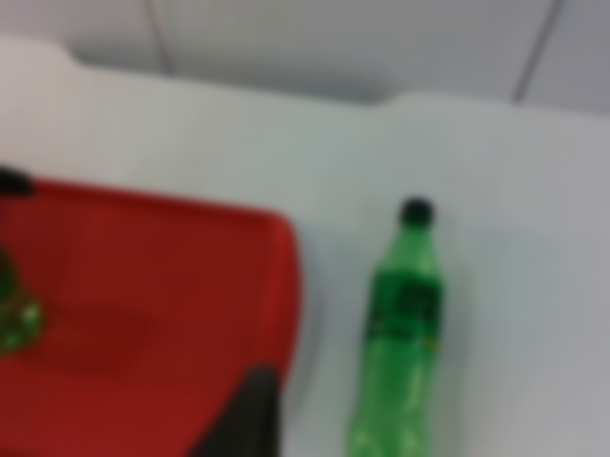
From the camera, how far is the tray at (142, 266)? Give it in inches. ~21.5 in
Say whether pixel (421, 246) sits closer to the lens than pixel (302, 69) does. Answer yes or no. yes
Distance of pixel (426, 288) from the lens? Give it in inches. ~18.5 in
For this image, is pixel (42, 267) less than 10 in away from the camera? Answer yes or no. no
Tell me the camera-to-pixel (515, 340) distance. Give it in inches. ~19.9 in
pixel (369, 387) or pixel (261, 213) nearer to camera pixel (369, 387)
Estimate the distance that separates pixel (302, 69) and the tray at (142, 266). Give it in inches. ~11.1 in
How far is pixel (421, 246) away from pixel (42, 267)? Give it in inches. ~13.7 in
